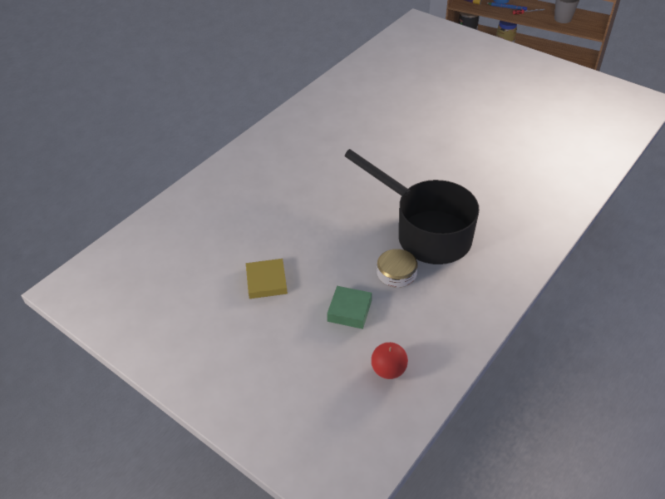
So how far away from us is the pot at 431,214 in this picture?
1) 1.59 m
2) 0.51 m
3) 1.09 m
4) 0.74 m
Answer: 1) 1.59 m
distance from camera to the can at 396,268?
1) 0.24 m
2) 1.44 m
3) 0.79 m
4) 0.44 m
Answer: 2) 1.44 m
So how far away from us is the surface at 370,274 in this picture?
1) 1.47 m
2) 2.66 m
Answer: 1) 1.47 m
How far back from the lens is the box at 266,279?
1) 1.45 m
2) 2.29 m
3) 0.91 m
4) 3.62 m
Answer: 1) 1.45 m
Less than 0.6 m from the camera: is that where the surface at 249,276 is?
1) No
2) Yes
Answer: 1) No
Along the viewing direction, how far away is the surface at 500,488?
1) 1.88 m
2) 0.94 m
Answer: 1) 1.88 m
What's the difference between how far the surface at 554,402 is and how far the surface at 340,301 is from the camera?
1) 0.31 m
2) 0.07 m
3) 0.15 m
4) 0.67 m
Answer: 4) 0.67 m
